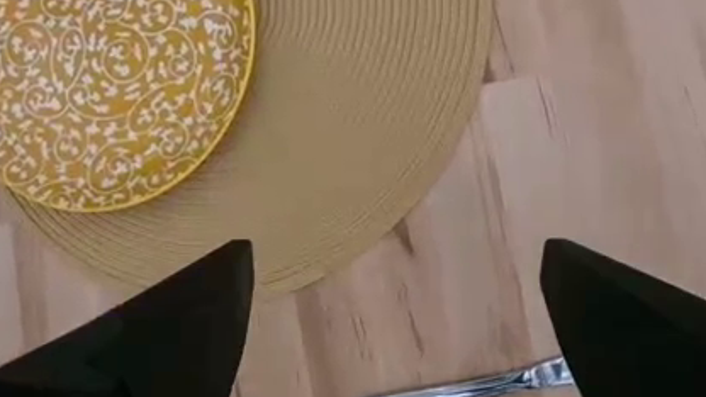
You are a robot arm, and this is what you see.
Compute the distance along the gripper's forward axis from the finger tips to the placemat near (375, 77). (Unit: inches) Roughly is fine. about 9 in
